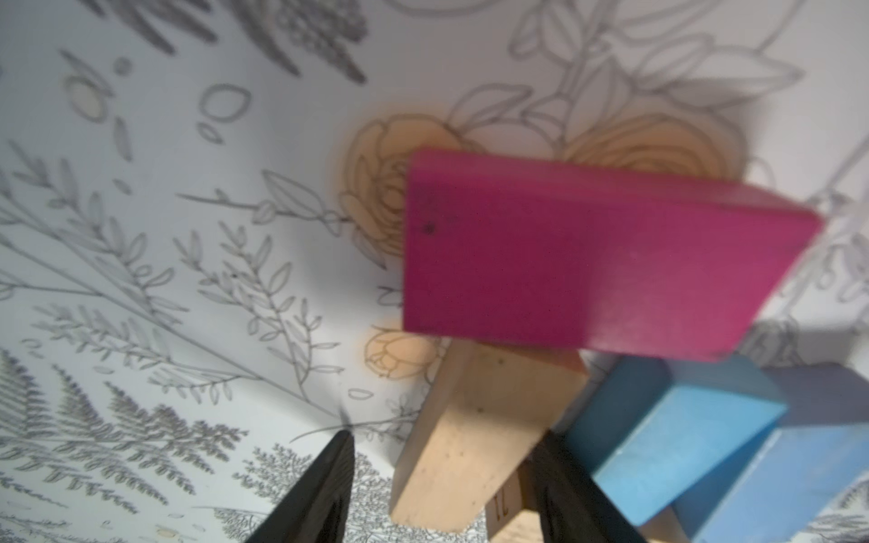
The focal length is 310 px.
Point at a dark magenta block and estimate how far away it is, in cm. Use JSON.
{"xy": [588, 253], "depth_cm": 4.7}
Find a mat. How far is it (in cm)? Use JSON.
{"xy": [188, 234], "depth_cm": 6.3}
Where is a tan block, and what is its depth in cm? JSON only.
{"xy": [494, 376], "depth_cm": 6.1}
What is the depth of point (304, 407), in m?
0.09
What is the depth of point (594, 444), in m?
0.08
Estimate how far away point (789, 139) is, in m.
0.05
